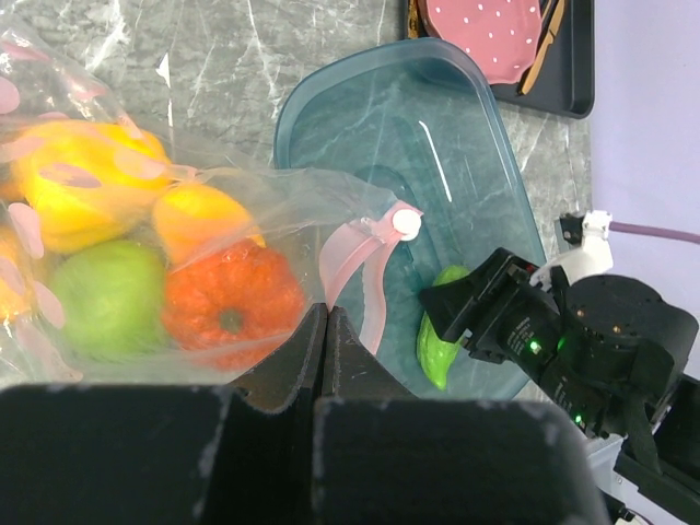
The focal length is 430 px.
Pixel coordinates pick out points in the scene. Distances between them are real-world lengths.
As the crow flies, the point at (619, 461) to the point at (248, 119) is 39 cm.
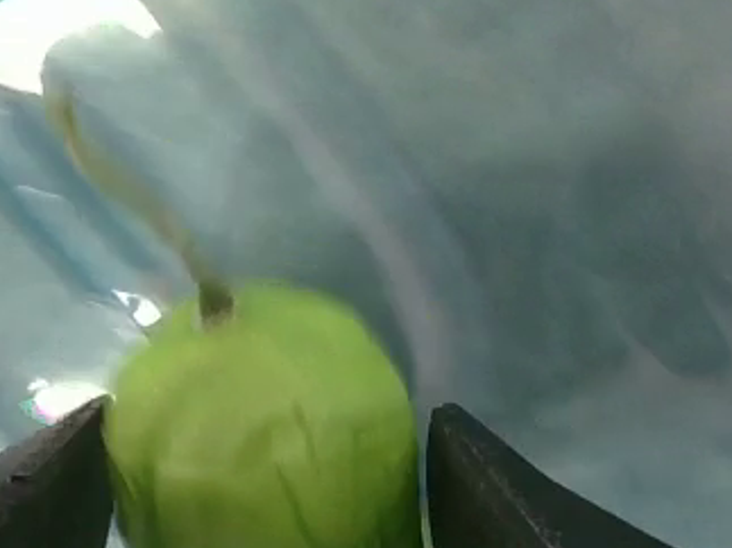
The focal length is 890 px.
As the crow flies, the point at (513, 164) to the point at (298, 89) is 4 cm.
